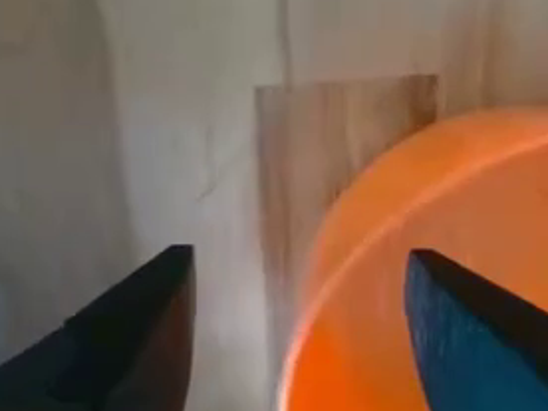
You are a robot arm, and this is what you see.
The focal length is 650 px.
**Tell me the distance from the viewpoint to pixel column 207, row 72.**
I'd say 14.7 centimeters.

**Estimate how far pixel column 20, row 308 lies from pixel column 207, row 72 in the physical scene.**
Close to 7.9 centimeters.

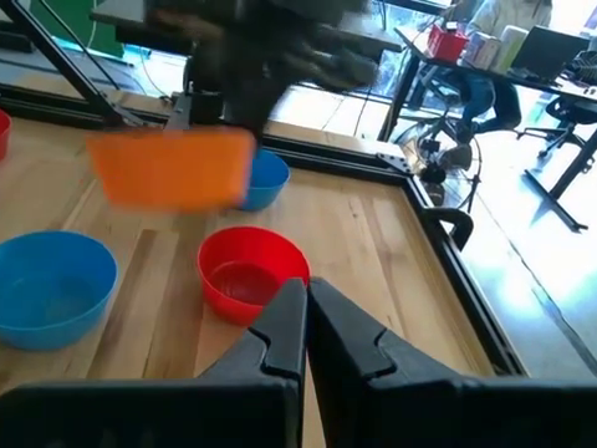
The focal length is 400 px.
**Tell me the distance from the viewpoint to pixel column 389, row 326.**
I'd say 46.5 centimeters.

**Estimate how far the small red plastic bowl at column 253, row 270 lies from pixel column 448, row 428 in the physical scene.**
Close to 44.0 centimeters.

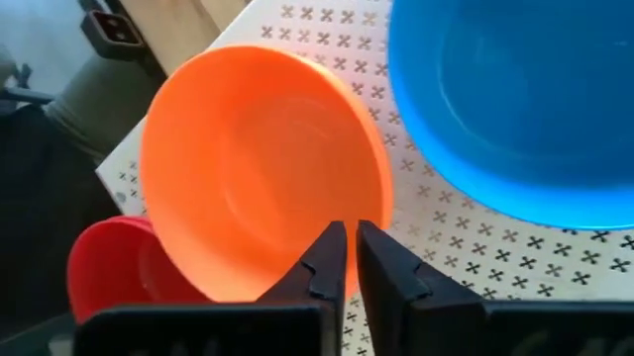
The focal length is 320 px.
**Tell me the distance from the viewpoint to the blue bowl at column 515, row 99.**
I'd say 14.0 centimeters.

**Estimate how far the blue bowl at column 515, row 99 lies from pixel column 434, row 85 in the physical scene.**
Close to 3.6 centimeters.

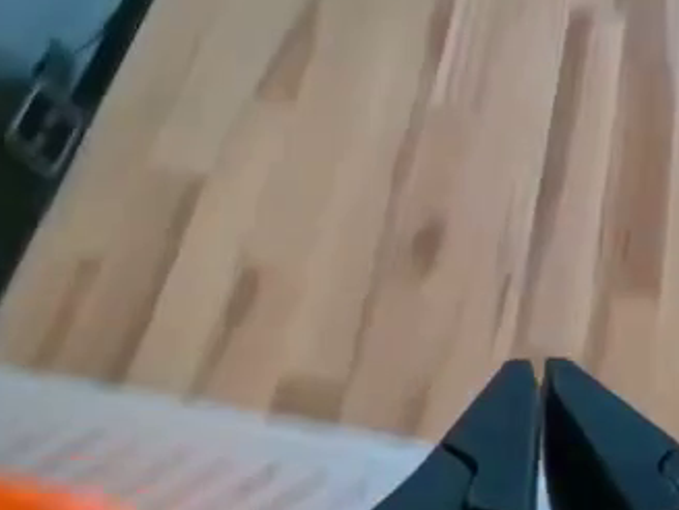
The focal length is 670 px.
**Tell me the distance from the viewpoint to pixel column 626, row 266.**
I'd say 40.8 centimeters.

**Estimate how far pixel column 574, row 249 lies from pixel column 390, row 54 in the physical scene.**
Close to 20.3 centimeters.

